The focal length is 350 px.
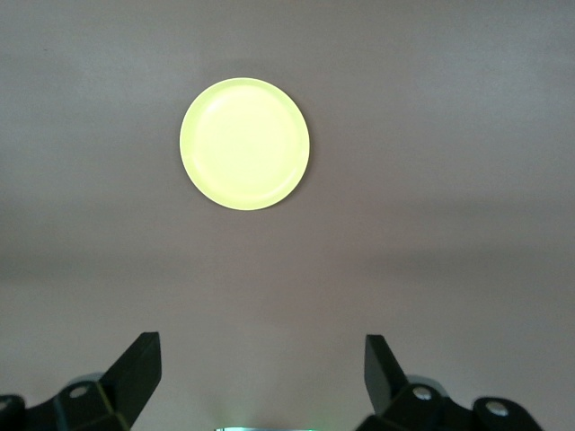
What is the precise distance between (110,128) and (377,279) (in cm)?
46.4

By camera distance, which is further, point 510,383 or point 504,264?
point 510,383

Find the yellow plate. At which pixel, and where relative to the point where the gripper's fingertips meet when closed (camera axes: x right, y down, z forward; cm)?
[244,145], offset (-5.4, -16.4, 33.8)

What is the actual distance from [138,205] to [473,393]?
63.4 cm

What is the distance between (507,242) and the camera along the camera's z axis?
521 millimetres

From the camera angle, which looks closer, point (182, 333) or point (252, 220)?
point (252, 220)

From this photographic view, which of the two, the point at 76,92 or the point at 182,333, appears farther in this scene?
the point at 182,333

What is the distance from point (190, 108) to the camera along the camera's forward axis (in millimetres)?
482

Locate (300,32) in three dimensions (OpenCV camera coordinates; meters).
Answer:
(0.014, -0.248, 0.465)

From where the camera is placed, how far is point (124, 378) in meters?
0.116

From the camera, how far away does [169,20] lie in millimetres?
468

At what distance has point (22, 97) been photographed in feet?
1.647

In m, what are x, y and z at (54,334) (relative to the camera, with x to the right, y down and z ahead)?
(-0.408, 0.204, 0.597)

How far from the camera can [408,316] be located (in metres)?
0.557

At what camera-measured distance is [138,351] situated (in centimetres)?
13.0

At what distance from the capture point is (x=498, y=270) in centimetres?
53.2

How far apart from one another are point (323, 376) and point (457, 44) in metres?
0.547

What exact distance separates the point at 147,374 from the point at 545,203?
573mm
